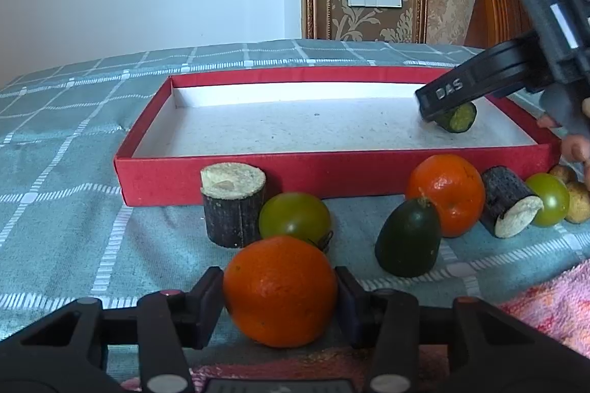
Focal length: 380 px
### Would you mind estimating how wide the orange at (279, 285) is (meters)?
0.04 meters

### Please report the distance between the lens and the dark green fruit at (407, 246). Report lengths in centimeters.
16 centimeters

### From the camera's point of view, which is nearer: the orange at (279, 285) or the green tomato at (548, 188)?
the orange

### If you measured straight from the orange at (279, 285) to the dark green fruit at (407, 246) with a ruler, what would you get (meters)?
0.07 meters

